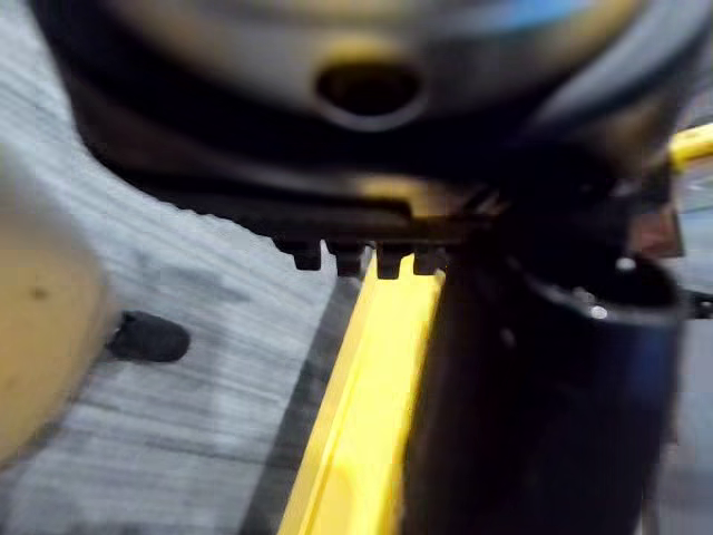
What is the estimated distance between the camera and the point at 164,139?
0.05m

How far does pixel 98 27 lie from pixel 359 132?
0.108 ft

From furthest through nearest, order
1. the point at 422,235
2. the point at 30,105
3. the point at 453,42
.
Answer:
the point at 30,105
the point at 422,235
the point at 453,42

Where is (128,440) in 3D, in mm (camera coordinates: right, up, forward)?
(-383, -246, 521)

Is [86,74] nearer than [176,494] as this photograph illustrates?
Yes

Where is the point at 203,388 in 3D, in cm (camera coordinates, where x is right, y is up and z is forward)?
(-30.5, -18.8, 60.0)

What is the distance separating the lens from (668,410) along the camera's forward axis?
0.04 m

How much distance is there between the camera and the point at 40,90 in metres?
0.46

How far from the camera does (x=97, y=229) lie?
0.50m

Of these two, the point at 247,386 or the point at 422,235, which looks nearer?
the point at 422,235

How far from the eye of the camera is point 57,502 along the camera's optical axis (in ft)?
1.50

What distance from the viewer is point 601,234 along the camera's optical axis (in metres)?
0.05

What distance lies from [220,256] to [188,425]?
0.995 ft

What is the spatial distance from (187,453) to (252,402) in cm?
13.1

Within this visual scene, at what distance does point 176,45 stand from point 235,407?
69.8 centimetres

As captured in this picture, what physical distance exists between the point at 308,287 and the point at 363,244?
2.166ft

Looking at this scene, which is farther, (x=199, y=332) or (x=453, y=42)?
(x=199, y=332)

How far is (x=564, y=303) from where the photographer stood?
43 mm

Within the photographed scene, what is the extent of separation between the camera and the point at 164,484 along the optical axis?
0.55m

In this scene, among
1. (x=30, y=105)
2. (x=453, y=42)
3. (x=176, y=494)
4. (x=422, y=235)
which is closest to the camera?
(x=453, y=42)

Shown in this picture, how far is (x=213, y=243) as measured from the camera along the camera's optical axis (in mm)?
619

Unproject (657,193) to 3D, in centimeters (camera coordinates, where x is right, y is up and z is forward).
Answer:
(4.7, 1.5, 5.5)

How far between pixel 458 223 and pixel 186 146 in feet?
0.15
